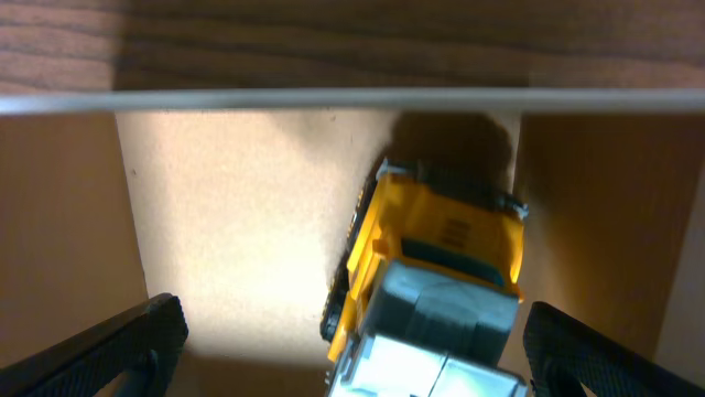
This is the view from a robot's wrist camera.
Please tell me the depth of the point at (x=42, y=149) as seen from the camera. 12.6 centimetres
Depth to the point at (x=370, y=124), please. 15.1 centimetres
Measure the straight-line distance from the point at (x=237, y=298) to the point at (x=255, y=288). 1.2 centimetres
Which one's nearer, the point at (x=237, y=298) or the point at (x=384, y=304)? The point at (x=384, y=304)
How far does the camera sit from the point at (x=477, y=127)? 14.9 centimetres
camera to the point at (x=255, y=288) distance pls 18.1 centimetres
Between the point at (x=42, y=149) and the point at (x=477, y=127), how far is it? 16.5 centimetres
